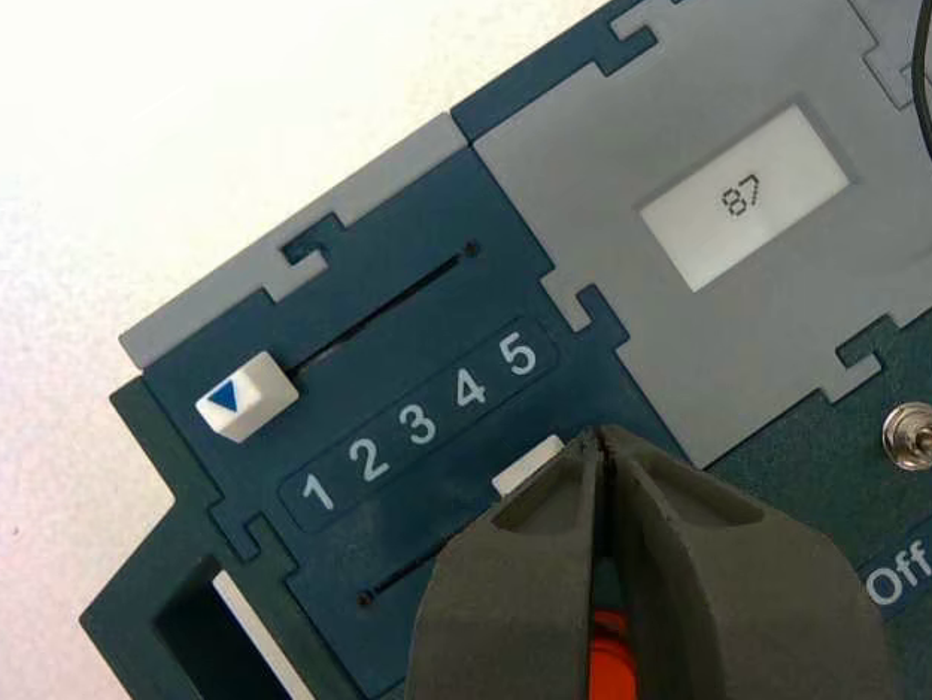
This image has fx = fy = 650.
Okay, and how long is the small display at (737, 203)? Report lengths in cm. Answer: 4.8 cm or so.
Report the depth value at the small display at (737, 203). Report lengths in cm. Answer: Looks like 16.1 cm.
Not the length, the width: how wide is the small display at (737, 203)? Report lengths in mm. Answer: 24 mm
